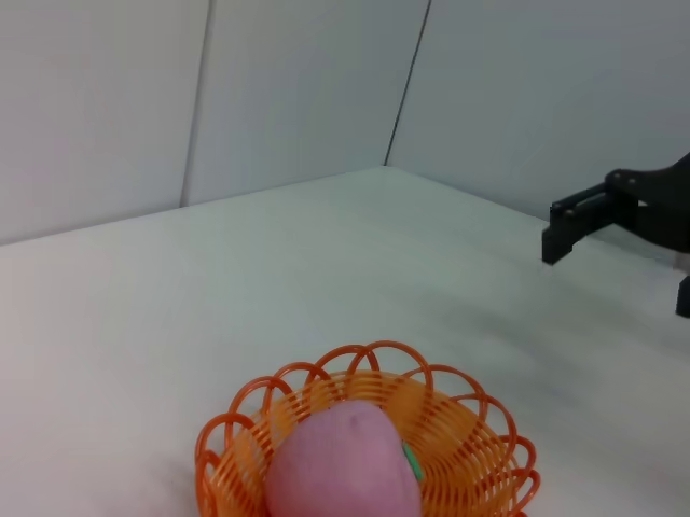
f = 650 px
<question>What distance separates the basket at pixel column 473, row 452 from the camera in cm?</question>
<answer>30.8</answer>
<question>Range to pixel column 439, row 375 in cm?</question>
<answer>40.6</answer>
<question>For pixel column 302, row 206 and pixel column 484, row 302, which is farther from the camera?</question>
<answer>pixel column 302, row 206</answer>
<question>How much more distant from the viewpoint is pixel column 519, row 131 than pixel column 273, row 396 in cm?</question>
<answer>44.7</answer>
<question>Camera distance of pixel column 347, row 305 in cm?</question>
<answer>46.5</answer>
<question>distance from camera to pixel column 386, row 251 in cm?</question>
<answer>58.1</answer>
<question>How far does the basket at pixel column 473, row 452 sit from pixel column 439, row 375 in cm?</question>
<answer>10.0</answer>
